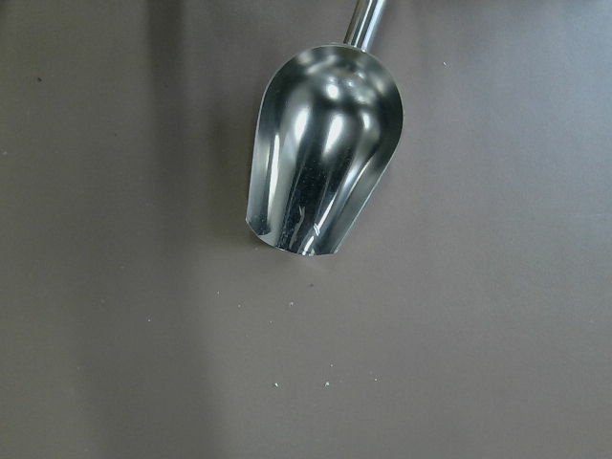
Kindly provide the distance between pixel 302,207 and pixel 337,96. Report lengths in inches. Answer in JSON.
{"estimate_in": 3.1}

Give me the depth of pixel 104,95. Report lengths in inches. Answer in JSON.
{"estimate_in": 12.5}

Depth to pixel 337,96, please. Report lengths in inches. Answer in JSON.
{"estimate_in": 11.8}

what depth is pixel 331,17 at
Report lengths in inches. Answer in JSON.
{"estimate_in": 13.1}

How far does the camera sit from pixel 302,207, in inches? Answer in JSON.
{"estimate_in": 12.4}

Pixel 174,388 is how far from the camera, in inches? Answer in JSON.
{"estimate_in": 13.0}

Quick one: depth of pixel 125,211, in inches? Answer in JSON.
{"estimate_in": 12.7}

